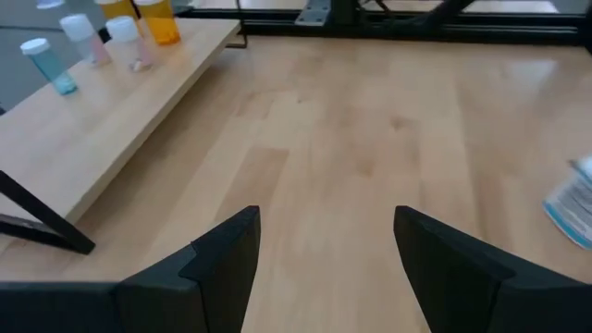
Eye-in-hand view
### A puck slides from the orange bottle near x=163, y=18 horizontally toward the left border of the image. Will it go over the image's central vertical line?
no

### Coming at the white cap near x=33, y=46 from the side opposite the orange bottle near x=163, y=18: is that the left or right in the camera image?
left

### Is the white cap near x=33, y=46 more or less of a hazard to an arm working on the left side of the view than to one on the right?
more

